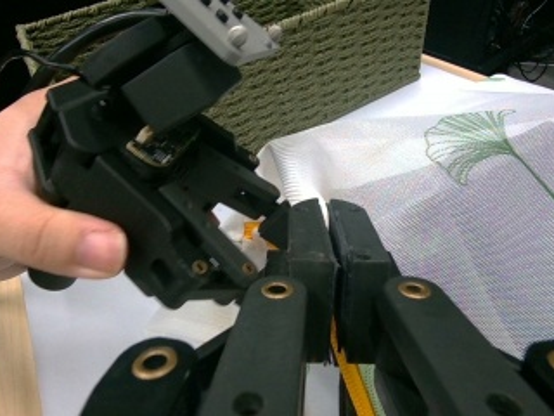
**Question:** The surface at <153, 32>: more than 3 inches from the lens or not?
(A) Yes (B) No
**Answer:** A

**Question:** The surface at <130, 172>: more than 12 inches from the lens or not?
(A) Yes (B) No
**Answer:** B

**Question:** The surface at <262, 326>: more than 0.99 inches from the lens or not?
(A) Yes (B) No
**Answer:** A

**Question:** The surface at <428, 286>: more than 3.8 inches from the lens or not?
(A) No (B) Yes
**Answer:** A

**Question:** The surface at <85, 182>: more than 9 inches from the lens or not?
(A) No (B) Yes
**Answer:** A

**Question:** The surface at <6, 351>: more than 8.6 inches from the lens or not?
(A) No (B) Yes
**Answer:** B

**Question:** Can you tell if the surface at <386, 288> is more than 6 inches away from the camera?
(A) No (B) Yes
**Answer:** A

**Question:** Measure the straight-line distance from the surface at <85, 182> to the surface at <153, 32>.
(A) 2.1 inches (B) 1.0 inches
**Answer:** A

